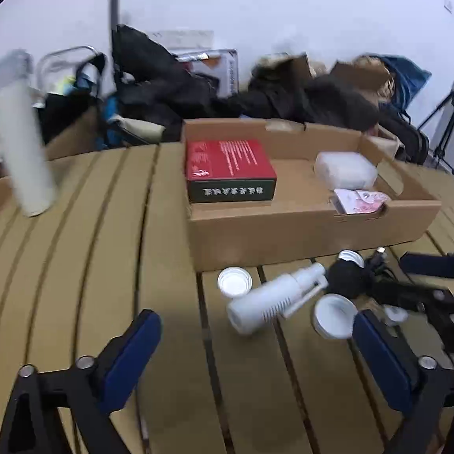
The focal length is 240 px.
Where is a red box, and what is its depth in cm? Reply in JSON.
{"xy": [229, 166], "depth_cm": 28.4}
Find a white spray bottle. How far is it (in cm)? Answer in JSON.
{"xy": [274, 300], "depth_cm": 18.5}
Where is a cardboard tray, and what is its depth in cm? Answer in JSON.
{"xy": [298, 233], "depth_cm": 21.3}
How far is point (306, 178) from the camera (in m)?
0.356
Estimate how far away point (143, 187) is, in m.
0.297
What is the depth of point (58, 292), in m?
0.176
